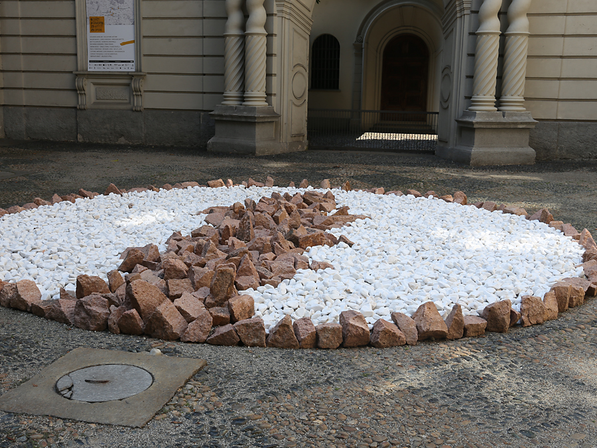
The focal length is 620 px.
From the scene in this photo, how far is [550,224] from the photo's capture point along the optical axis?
5.36m

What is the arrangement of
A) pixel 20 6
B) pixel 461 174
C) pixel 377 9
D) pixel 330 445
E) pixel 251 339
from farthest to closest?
pixel 377 9 > pixel 20 6 > pixel 461 174 > pixel 251 339 > pixel 330 445

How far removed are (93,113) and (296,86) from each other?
4.65 metres

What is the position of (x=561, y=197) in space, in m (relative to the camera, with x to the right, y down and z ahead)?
(3.19, -0.32, 7.62)

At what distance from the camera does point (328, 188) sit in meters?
6.67

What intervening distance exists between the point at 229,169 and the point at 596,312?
6.78m

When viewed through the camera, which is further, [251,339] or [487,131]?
[487,131]

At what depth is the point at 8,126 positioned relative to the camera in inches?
568

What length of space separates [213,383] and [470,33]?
1050cm

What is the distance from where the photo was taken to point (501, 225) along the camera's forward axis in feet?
16.7

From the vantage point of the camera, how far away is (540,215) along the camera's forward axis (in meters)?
5.54

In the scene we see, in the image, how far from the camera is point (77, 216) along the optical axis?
519 cm

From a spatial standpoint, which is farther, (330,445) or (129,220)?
(129,220)

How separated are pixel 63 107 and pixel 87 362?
12.7 meters

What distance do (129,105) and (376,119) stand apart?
41.8 feet

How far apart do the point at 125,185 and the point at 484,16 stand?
23.7ft

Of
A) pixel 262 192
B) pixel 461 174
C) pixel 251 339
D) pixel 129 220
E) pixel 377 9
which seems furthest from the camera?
pixel 377 9

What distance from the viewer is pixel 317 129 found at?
72.5ft

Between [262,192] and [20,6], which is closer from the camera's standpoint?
[262,192]

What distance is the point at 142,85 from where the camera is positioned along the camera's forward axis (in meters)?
13.5

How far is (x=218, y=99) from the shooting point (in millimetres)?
13215

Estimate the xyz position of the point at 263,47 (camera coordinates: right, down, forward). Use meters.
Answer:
(-0.70, -3.46, 12.06)

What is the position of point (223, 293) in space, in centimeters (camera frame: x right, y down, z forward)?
(-39, 36, 315)
